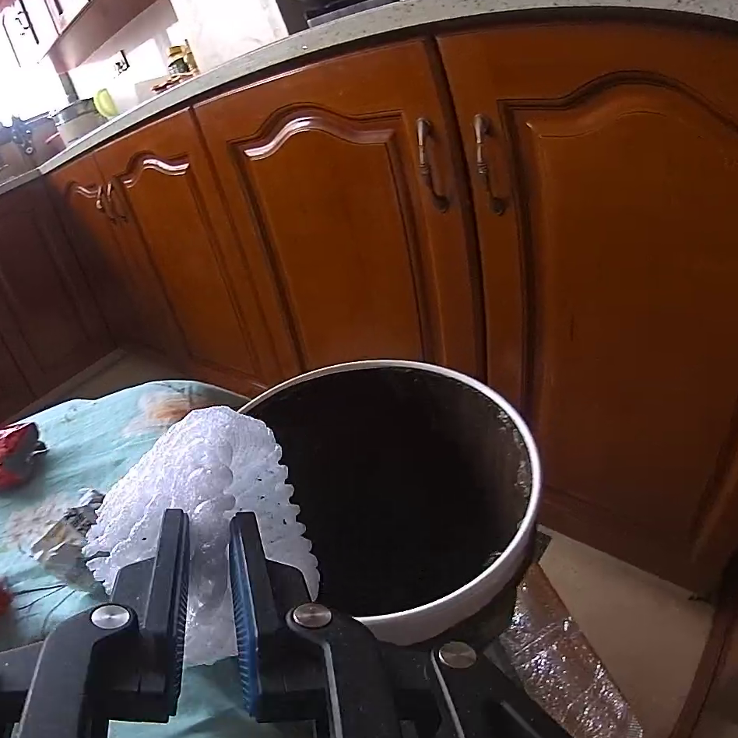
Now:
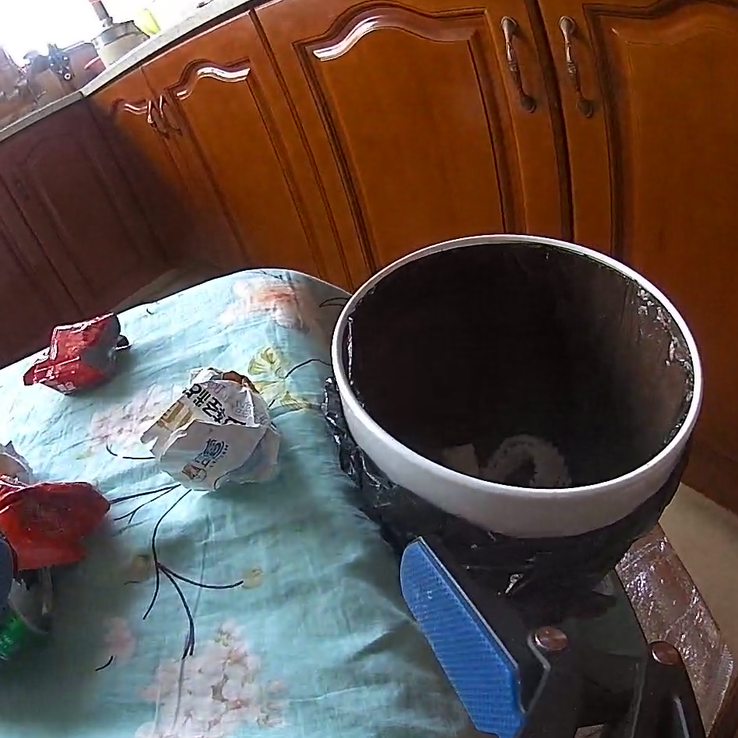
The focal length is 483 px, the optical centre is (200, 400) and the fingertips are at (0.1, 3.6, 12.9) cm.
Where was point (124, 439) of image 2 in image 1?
[32, 539]
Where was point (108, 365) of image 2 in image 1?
[25, 470]
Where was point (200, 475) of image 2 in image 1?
[78, 580]
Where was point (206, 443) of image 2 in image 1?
[76, 559]
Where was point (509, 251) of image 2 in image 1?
[381, 375]
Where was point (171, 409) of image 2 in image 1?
[56, 526]
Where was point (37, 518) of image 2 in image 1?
out of view
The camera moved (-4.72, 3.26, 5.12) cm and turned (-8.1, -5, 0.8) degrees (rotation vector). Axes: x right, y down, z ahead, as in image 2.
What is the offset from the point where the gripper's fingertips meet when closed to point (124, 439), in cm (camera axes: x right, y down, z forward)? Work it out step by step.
In image 1: (32, 539)
Lens distortion: too large to triangulate
Depth by eye ~ 31.0 cm
Right of the camera = (x - centre x) * depth / focal length = (124 - 200) * 31.0 / 483 = -4.9 cm
Down from the camera = (y - centre y) * depth / focal length = (439 - 400) * 31.0 / 483 = 2.5 cm
From the fingertips = (right, down, depth) - fingertips = (-4.9, 2.5, 31.0) - (0.1, 3.6, 12.9) = (-5.0, -1.1, 18.1) cm
Between the fingers? no
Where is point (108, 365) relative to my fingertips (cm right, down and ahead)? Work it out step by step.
In image 1: (25, 470)
Lens distortion: too large to triangulate
Depth by eye ~ 37.5 cm
Right of the camera ~ -7.3 cm
Down from the camera ~ -2.8 cm
From the fingertips = (right, down, depth) - fingertips = (-7.3, -2.8, 37.5) - (0.1, 3.6, 12.9) = (-7.4, -6.4, 24.6) cm
Between the fingers? no
